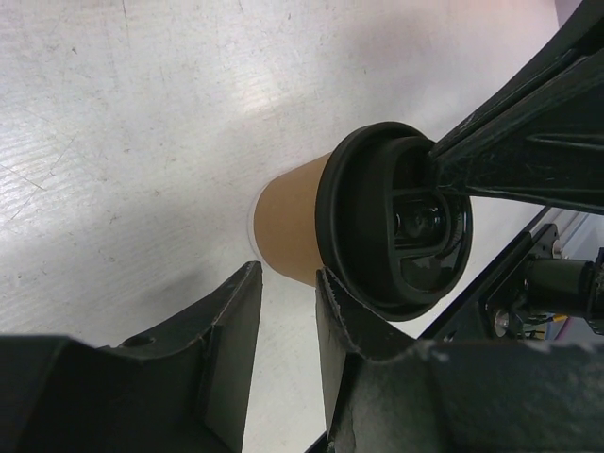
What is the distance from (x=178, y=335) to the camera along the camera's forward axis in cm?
7.8

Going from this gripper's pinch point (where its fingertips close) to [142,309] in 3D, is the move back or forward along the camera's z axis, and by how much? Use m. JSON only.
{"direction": "forward", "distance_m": 0.040}

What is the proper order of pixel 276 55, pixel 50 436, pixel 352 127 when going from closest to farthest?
1. pixel 50 436
2. pixel 276 55
3. pixel 352 127

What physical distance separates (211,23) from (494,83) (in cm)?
32.3

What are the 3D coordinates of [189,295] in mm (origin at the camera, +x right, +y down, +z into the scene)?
(-61, 36, 203)

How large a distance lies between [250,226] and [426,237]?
0.108m

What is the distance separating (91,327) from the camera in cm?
17.5

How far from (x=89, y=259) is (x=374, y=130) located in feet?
0.471

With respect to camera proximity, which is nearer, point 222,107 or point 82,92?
point 82,92

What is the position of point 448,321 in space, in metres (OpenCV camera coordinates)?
(0.140, 0.085, 0.349)

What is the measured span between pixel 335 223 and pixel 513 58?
41.4 cm

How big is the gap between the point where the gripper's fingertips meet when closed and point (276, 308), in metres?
0.094

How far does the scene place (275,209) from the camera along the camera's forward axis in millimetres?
196

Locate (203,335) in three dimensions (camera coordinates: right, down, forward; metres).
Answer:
(-0.020, 0.022, 0.078)

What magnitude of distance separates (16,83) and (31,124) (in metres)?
0.017

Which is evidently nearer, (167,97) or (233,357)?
(233,357)

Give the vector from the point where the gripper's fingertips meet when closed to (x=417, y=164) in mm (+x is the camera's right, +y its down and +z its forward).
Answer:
(54, -44, 4)

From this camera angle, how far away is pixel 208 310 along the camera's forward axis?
0.094 m

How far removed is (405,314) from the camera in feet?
0.521

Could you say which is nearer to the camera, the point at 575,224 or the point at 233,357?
the point at 233,357

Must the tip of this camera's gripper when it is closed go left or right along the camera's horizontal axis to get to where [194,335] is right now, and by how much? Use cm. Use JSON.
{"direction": "left", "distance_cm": 1.7}

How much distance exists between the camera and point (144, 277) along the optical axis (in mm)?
190

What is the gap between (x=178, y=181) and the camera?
200 mm

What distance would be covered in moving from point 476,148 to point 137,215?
0.158 meters

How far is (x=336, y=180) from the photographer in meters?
0.145

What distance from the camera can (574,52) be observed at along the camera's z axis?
0.448ft

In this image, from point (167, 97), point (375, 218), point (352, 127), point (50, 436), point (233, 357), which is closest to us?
point (50, 436)
